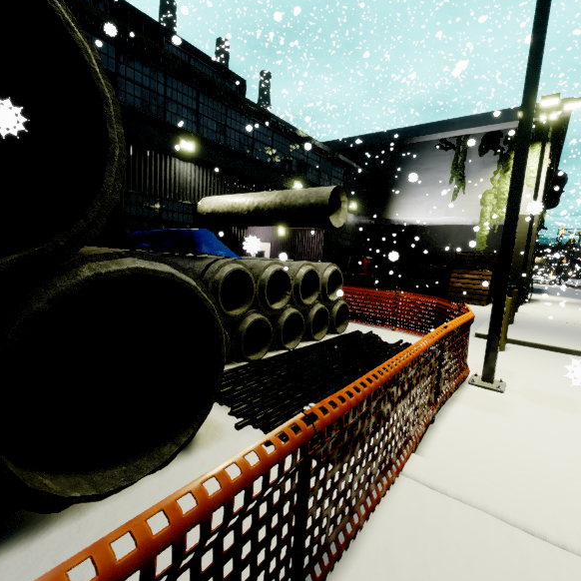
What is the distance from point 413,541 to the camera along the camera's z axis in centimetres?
211

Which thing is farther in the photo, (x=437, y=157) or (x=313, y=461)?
(x=437, y=157)

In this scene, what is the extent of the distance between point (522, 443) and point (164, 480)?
3.90 m

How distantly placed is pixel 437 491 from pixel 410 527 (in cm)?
52

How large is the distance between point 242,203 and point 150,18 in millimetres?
8666

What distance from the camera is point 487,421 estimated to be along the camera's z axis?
4117 millimetres

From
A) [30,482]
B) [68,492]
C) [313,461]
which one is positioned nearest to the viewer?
[30,482]

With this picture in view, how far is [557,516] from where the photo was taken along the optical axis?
7.72 ft

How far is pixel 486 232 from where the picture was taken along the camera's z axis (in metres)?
19.2

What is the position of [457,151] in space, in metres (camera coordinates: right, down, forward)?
(10.48, -8.73, 20.02)

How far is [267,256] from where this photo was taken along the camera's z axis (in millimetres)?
17471

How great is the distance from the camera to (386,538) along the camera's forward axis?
6.96 feet

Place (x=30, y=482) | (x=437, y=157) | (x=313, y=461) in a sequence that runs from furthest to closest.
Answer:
1. (x=437, y=157)
2. (x=313, y=461)
3. (x=30, y=482)

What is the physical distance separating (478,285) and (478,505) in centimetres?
1725

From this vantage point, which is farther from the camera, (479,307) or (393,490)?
(479,307)

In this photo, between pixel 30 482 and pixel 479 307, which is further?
pixel 479 307

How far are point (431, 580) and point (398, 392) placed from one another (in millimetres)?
1190

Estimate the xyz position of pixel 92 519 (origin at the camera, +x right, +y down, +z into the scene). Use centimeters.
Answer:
(-144, 166, 231)

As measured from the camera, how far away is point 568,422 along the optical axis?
13.9 feet

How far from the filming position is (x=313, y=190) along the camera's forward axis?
337 inches

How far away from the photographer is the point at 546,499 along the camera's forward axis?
2.76 m

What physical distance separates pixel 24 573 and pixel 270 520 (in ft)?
5.71

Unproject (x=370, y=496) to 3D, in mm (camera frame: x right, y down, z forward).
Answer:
(593, 1520, 2325)
